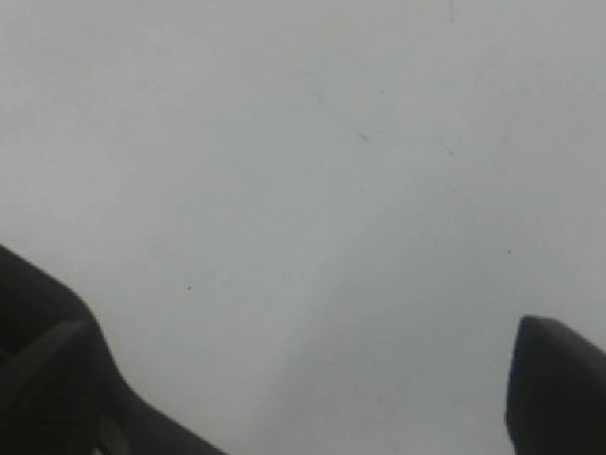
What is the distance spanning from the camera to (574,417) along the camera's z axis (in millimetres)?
100

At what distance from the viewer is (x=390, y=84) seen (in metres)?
0.35

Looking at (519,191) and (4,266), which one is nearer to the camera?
(4,266)

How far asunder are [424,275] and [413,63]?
0.11 metres

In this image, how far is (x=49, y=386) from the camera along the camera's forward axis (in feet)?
0.32

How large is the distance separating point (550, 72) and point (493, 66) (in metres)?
0.03

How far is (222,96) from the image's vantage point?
1.117 feet

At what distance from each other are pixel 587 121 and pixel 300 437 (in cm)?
21.6

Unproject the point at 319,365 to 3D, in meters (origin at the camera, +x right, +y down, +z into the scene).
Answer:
(0.008, 0.065, 0.336)

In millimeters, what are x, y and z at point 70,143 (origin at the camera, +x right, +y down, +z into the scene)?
(-109, -39, 329)

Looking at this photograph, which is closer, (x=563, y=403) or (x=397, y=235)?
(x=563, y=403)

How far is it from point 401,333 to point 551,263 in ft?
0.28

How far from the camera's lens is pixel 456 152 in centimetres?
35.4

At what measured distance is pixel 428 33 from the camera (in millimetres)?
358

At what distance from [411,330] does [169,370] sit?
117 millimetres

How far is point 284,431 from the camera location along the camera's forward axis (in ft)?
1.09

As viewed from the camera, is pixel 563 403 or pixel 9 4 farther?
pixel 9 4

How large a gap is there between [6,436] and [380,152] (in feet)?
0.92

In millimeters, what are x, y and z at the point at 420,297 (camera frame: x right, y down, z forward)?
(57, 34, 346)

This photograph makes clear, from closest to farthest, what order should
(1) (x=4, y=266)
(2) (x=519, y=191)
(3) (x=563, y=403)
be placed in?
(3) (x=563, y=403), (1) (x=4, y=266), (2) (x=519, y=191)

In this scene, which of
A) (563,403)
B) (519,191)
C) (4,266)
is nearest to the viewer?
(563,403)

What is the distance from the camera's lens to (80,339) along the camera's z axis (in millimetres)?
109

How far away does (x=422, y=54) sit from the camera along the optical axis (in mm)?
356
